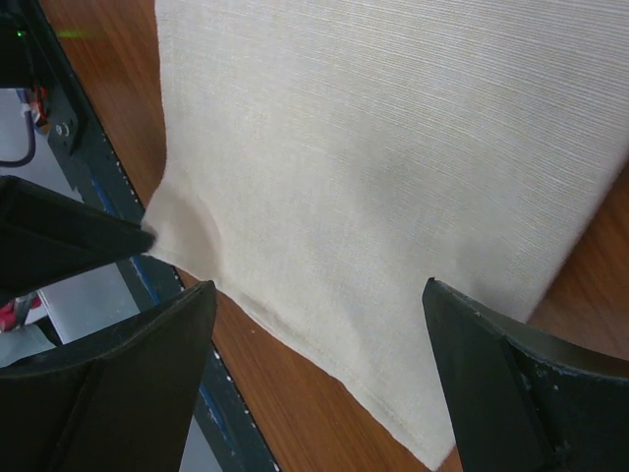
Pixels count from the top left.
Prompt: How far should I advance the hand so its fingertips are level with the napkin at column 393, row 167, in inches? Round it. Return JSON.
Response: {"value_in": 2}

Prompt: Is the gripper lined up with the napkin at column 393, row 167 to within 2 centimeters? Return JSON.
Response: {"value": false}

